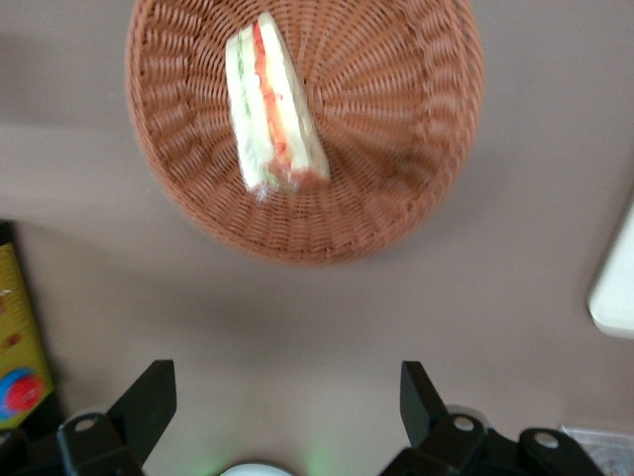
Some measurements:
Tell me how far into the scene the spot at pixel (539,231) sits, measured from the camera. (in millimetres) 390 mm.
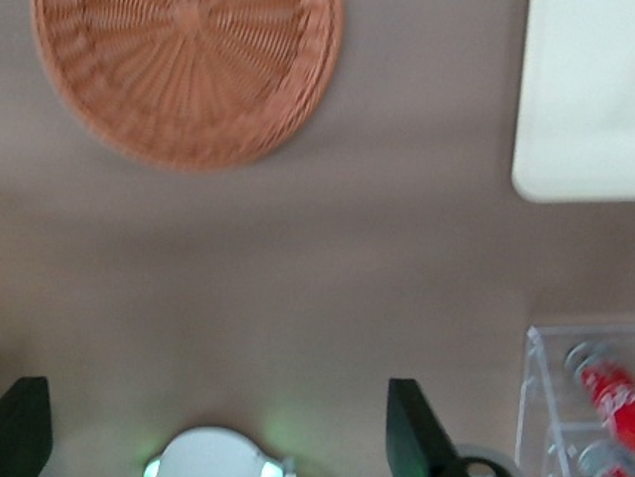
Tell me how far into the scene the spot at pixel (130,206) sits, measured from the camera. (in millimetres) 639 mm.
